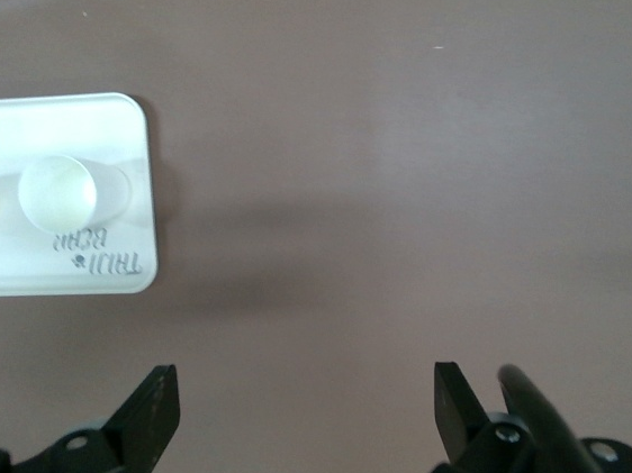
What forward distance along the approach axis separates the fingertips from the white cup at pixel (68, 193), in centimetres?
about 29.3 cm
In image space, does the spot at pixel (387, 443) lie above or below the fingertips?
below
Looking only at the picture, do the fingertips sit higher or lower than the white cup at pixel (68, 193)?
lower
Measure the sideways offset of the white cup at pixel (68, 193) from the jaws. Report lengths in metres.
0.262 m to the left
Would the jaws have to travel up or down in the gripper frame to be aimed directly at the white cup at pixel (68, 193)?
up
